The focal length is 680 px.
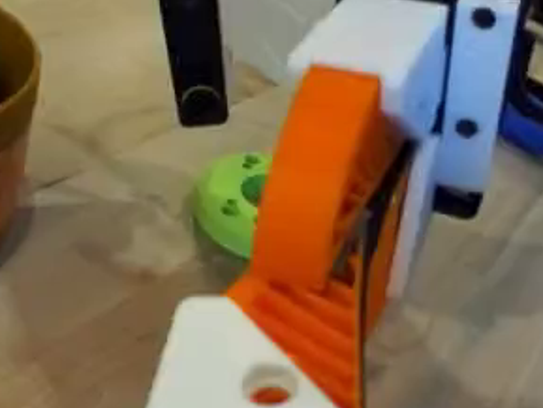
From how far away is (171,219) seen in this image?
1.358 feet

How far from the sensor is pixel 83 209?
40.1cm

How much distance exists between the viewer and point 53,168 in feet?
1.385

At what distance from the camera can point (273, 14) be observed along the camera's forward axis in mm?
290

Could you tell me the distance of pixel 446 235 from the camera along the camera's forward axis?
0.471m

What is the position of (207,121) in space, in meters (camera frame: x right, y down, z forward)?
(-0.033, -0.044, 0.375)

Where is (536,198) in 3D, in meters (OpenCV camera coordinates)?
(0.219, -0.005, 0.544)

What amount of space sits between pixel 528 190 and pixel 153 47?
1.078 feet

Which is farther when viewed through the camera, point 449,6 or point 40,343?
point 40,343

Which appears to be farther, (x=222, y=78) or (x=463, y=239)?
(x=463, y=239)

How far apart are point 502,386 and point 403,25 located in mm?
256

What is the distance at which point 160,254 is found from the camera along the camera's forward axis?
15.26 inches

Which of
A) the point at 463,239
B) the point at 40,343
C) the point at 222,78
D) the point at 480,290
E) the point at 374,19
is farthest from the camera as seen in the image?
the point at 463,239

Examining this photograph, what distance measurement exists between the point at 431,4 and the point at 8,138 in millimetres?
186

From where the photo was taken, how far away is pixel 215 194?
0.411 m

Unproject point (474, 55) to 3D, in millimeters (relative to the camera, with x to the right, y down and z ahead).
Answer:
(63, -46, 207)

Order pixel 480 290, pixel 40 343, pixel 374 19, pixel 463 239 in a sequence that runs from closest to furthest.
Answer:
pixel 374 19 → pixel 40 343 → pixel 480 290 → pixel 463 239

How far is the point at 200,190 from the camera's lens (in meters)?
0.419

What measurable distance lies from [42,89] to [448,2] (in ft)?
1.128

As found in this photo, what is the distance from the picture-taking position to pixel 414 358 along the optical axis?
1.220ft

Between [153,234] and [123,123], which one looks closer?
[153,234]

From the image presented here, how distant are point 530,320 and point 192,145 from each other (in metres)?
0.253
